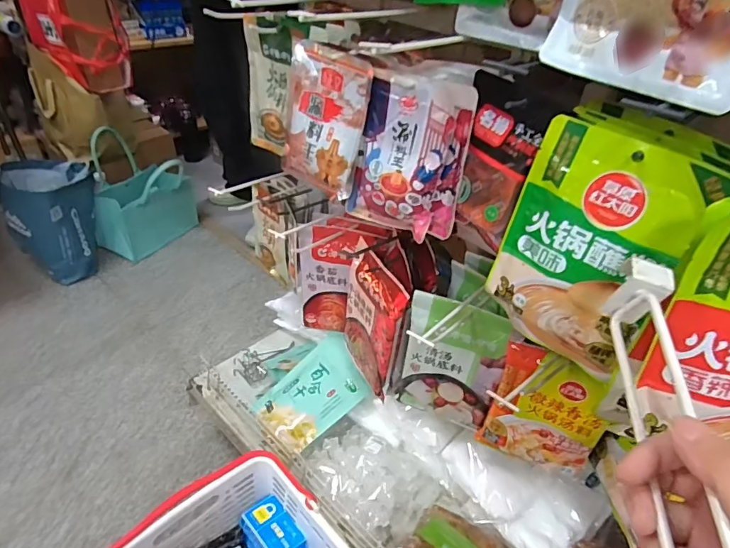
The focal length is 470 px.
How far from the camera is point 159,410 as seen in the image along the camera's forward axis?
1106mm

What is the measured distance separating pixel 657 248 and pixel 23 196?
1426 millimetres

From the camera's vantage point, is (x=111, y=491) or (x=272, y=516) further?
(x=111, y=491)

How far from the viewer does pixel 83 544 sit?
870 mm

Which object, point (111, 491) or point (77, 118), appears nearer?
point (111, 491)

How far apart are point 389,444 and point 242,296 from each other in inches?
28.90

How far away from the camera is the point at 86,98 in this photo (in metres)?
1.338

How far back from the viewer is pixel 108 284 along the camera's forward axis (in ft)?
4.728

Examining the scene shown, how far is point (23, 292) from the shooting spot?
1.385m

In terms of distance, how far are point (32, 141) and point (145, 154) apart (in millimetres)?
594

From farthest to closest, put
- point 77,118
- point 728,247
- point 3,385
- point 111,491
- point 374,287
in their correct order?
point 77,118 > point 3,385 > point 111,491 > point 374,287 > point 728,247

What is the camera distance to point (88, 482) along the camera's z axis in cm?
96.1

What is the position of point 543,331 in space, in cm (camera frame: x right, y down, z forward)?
(18.5, 6.0, 48.5)

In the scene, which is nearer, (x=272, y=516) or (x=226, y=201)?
(x=272, y=516)

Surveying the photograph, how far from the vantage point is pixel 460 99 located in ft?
1.537

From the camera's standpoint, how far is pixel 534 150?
1.506 feet

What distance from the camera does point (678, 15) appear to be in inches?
13.24

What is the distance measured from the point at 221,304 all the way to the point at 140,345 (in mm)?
243

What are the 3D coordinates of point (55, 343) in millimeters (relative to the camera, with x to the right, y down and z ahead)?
(-820, 183, 1240)

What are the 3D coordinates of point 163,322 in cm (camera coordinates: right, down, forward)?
(-57.4, 13.8, 133.3)

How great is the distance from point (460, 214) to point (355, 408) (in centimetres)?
50.2

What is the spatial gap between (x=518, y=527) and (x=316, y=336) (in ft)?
1.779

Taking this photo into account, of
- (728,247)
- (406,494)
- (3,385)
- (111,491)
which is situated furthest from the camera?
(3,385)
